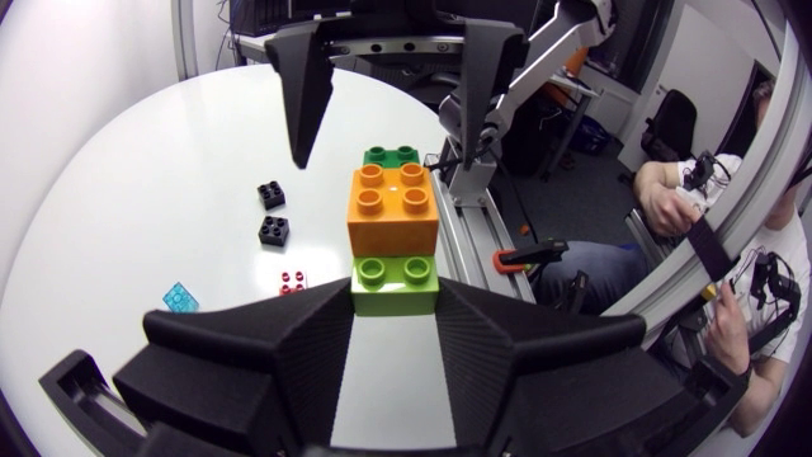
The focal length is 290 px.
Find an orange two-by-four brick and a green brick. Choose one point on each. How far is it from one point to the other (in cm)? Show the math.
Orange two-by-four brick: pixel (393, 222), depth ≈ 10.4 cm
Green brick: pixel (396, 286), depth ≈ 10.5 cm
Gap across the image ≈ 2.4 cm
Depth gap = 10.5 − 10.4 = 0.1 cm
Straight-line distance = √(gap across the image² + depth gap²) = √(2.4² + 0.1²) = 2.4 cm
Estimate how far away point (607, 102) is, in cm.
227.2
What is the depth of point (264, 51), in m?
0.924
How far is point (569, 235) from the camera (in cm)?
142.3
